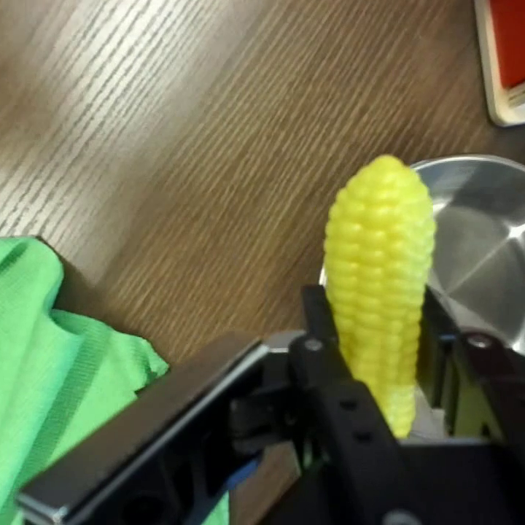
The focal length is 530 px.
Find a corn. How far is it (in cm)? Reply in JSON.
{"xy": [380, 224], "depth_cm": 14.8}
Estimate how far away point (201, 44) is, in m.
0.256
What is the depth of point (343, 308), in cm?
15.6
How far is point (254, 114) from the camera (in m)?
0.262
